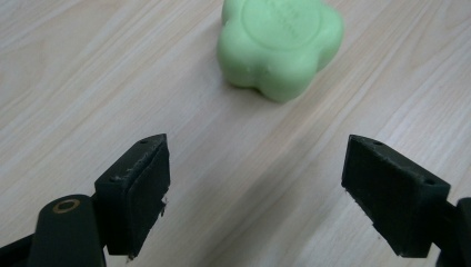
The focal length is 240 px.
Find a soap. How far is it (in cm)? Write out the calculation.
Position in the image: (278, 47)
Edges: (218, 51), (337, 51)
Span in the image = 337 - 218 = 119 px
True span ≈ 5.9 cm
Depth = focal length * true span / span in the image = 240 * 5.9 / 119 = 11.9 cm
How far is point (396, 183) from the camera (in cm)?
7.0
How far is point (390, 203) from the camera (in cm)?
7.2
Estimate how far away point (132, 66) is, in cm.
14.9
